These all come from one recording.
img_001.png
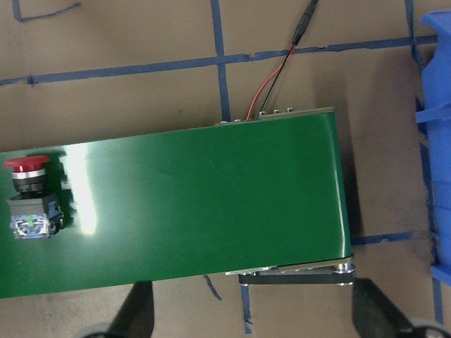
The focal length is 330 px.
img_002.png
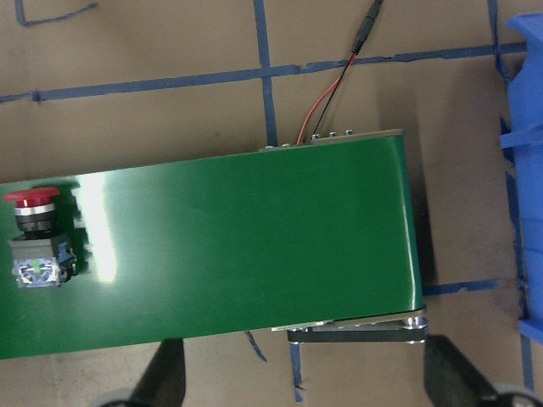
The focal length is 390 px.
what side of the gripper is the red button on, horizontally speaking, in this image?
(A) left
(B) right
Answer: (A)
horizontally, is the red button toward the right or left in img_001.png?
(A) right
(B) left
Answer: (B)
